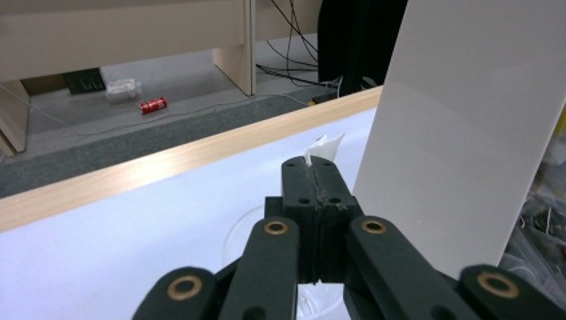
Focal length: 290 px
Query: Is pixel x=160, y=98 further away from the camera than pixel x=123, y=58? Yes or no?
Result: yes
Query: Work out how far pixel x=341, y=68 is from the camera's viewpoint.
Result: around 5.2 ft
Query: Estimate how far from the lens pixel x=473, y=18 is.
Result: around 0.4 ft
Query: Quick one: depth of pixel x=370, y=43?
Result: around 4.7 ft
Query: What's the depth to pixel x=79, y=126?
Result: around 4.9 ft
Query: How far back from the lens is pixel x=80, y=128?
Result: around 4.8 ft
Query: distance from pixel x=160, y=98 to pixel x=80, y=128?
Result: around 1.4 ft
